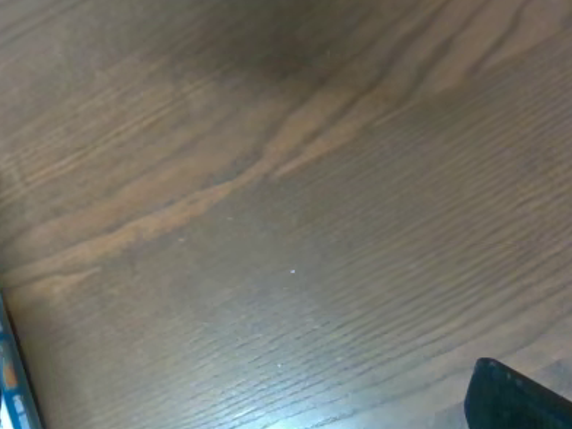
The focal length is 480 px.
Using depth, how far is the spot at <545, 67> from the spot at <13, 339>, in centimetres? 40 centimetres.
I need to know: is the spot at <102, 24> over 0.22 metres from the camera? Yes.
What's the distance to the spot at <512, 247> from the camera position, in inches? 12 inches.
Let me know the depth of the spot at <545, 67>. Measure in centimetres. 32 centimetres.
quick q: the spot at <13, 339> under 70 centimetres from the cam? Yes.
